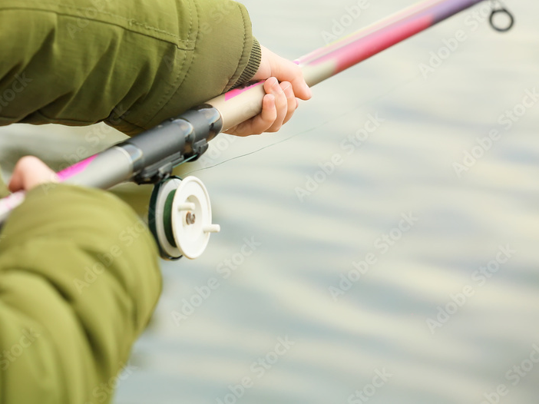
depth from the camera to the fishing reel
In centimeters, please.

100.1

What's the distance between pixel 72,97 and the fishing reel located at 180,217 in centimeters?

13.6

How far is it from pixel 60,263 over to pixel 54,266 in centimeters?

0.5

